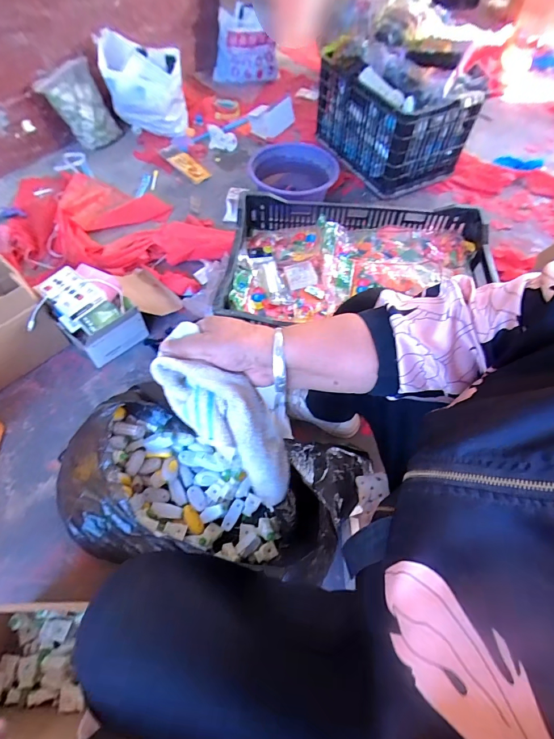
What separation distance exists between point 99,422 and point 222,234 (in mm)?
733

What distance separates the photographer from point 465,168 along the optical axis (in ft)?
4.420

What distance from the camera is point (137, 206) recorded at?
1.225 m

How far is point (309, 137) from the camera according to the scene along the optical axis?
60.92 inches

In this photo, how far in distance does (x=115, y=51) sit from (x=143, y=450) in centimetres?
162.8

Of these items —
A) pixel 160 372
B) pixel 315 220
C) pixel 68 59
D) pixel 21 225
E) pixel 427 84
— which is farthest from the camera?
pixel 68 59

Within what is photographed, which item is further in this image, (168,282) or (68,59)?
(68,59)

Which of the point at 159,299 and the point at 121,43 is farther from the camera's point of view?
the point at 121,43

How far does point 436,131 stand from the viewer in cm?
114.6

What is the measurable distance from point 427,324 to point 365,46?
133.5 centimetres

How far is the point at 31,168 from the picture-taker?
1.450 metres

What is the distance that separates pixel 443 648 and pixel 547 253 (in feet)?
3.485

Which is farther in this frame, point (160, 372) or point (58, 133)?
point (58, 133)

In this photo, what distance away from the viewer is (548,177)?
1377 millimetres

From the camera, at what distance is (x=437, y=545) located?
0.723 feet

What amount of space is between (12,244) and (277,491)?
124.5 cm

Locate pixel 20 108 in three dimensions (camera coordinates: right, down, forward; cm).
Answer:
(-92.4, -94.1, 133.4)

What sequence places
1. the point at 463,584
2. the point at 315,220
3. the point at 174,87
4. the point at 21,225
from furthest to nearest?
the point at 174,87
the point at 21,225
the point at 315,220
the point at 463,584

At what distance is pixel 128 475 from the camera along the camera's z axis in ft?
2.371

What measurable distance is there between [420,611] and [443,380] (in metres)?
0.197

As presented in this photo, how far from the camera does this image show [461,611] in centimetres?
19.4

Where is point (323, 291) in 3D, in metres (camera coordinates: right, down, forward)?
(0.102, -0.171, 0.810)

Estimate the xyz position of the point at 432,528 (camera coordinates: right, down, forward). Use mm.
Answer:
(96, 97, 227)
